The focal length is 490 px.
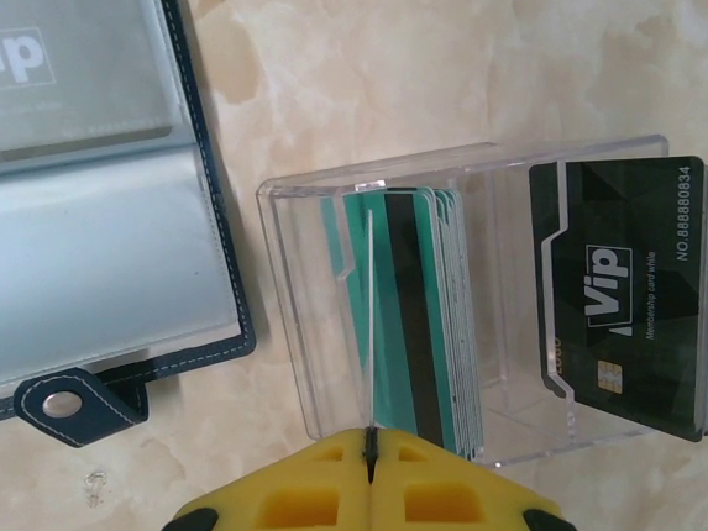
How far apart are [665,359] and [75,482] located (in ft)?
0.68

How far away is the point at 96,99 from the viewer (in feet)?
0.47

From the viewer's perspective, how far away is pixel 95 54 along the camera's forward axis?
0.464 ft

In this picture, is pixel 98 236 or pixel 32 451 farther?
pixel 32 451

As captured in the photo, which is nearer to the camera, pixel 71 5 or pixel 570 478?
pixel 71 5

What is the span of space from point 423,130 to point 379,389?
9.8 cm

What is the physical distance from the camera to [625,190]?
14.4cm

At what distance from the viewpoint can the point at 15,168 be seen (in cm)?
14.1

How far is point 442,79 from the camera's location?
7.24 inches

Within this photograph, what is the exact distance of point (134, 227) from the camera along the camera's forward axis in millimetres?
152

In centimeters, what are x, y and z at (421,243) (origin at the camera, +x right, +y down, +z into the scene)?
(1.9, -0.6, 13.7)

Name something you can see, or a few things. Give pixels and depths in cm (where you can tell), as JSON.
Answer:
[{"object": "card holder", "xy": [87, 219], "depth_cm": 14.8}, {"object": "clear box", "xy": [492, 183]}]

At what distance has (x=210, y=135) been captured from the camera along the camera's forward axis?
0.17 m

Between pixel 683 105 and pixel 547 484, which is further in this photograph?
pixel 547 484

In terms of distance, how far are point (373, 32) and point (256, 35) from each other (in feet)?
0.14

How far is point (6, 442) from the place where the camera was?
16.7 centimetres

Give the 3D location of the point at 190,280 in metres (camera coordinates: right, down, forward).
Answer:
(-0.051, 0.005, 0.155)

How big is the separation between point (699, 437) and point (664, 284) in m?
0.05
